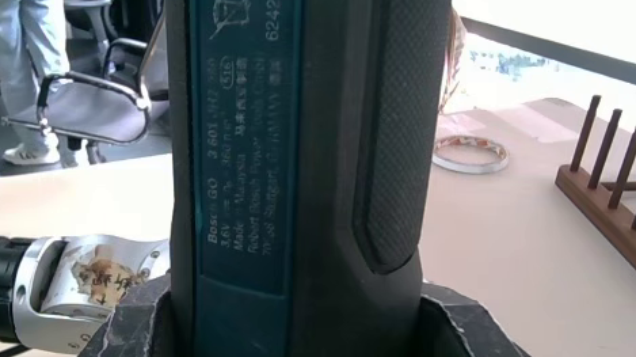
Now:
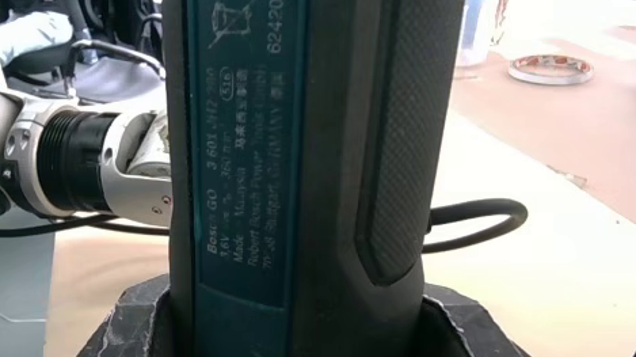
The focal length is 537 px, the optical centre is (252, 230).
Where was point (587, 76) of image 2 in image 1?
[502, 165]
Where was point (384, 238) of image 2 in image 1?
on the gripper
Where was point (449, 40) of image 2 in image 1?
on the gripper
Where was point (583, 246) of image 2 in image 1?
out of view
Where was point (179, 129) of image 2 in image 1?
on the gripper
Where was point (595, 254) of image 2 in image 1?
out of view
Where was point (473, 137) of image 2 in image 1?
hidden
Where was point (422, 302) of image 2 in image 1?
on the gripper
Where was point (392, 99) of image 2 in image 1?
on the gripper
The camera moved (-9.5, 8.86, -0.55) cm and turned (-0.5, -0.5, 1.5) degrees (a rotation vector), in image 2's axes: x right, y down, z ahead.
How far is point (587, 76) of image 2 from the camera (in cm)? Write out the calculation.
Same point in image 1: (502, 165)
Lens distortion: small
Without the rotation = (502, 165) rotated by (0.5, 0.5, -1.5) degrees = (506, 153)
Parallax in x = 506 - 587 = -81 px
Pixels from centre = 506 - 252 = 254 px
Depth = (focal length · move right - pixels from centre · move ahead) / parallax = (537 · (-9.5) - 254 · (-0.55)) / (-81) = (-5101.5 - (-139.7)) / (-81) = -4961.8 / (-81) = 61.3 cm
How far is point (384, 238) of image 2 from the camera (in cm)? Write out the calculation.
Same point in image 1: it moves with the camera, so can't triangulate
Estimated depth ≈ 6.4 cm
